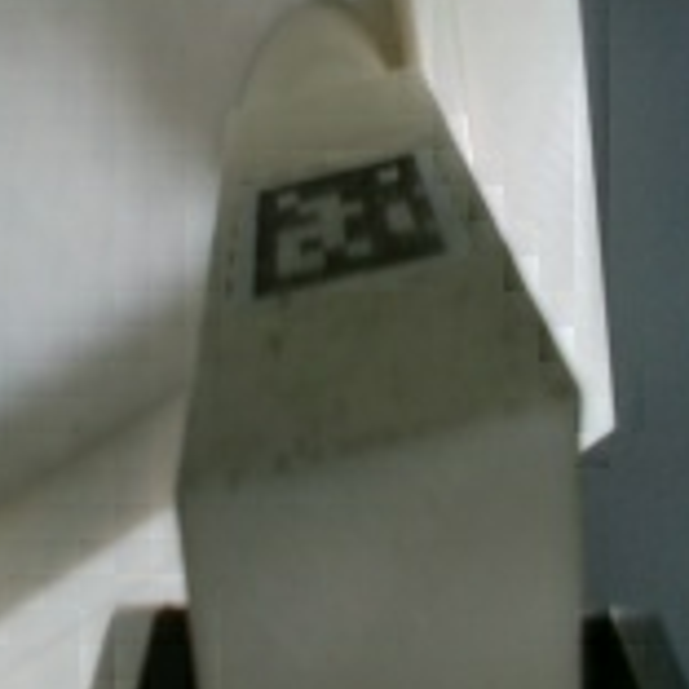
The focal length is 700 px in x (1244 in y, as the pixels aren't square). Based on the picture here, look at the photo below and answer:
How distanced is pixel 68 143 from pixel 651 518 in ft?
0.498

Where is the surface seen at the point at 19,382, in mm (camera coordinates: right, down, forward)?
(-68, 4, 146)

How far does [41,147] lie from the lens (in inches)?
5.30

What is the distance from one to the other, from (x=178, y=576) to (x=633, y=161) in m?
0.111

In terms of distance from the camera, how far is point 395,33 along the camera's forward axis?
0.442ft

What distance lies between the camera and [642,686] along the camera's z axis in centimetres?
8.1

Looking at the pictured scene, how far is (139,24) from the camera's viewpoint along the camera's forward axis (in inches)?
5.17

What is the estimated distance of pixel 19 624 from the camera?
133 millimetres

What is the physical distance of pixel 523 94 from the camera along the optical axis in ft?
0.392

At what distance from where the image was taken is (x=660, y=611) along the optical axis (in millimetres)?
196

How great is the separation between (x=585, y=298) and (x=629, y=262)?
40 mm

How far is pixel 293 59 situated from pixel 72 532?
0.068 m

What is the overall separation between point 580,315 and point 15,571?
113 mm

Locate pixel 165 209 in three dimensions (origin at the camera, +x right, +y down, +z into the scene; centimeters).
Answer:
(-3.6, -1.5, 14.1)

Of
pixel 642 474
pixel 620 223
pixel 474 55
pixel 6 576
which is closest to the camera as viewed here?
pixel 474 55

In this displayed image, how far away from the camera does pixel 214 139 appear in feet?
0.456

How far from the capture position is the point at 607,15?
0.148 metres

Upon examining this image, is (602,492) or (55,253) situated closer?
(55,253)

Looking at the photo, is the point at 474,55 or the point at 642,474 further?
the point at 642,474

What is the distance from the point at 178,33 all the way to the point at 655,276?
0.374ft

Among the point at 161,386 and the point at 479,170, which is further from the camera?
the point at 161,386

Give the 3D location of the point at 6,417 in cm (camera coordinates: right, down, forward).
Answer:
(-7.1, 0.9, 14.7)

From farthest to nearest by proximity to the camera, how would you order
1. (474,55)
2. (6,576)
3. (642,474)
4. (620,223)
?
(642,474) > (620,223) > (6,576) > (474,55)
